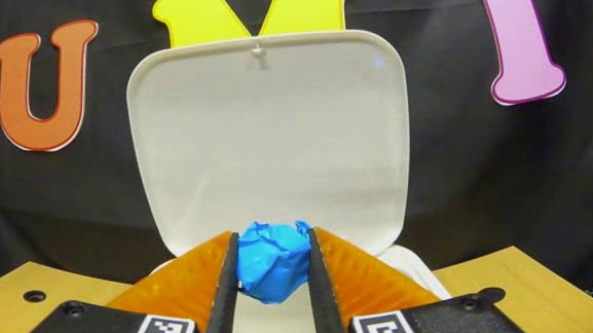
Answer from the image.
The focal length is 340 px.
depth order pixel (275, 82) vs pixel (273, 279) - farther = Pixel (275, 82)
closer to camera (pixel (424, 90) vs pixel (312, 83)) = Pixel (312, 83)
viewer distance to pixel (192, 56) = 17.3 cm
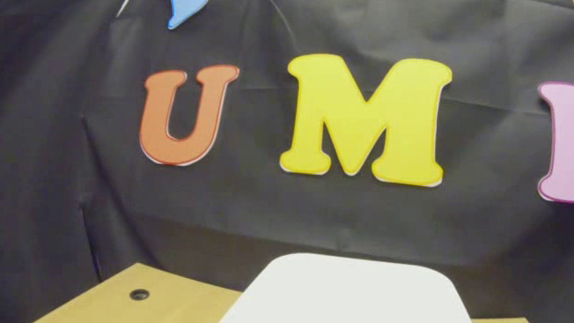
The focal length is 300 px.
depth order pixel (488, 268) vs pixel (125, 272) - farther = Pixel (125, 272)
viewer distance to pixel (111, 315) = 51.4 cm
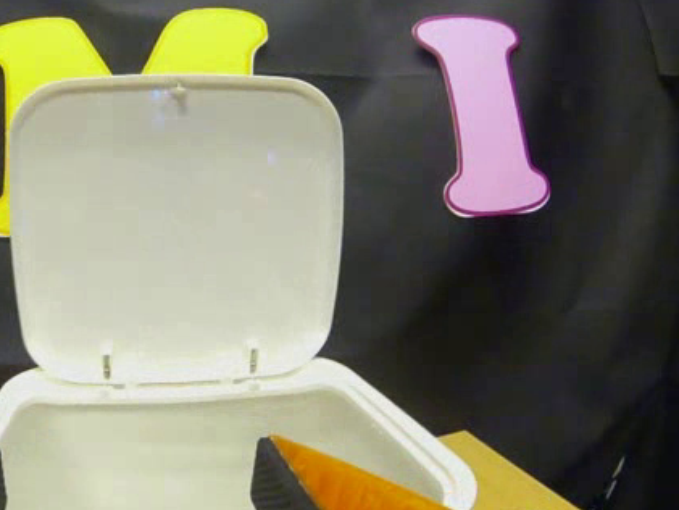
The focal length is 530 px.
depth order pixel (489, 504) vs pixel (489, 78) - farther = Pixel (489, 78)
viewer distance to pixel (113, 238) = 24.5 cm
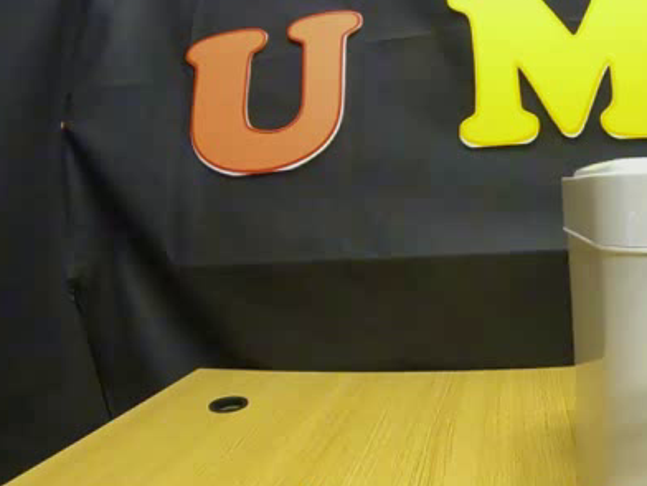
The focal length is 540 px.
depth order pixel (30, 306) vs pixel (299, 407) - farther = Pixel (30, 306)
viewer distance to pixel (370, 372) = 73.0 cm
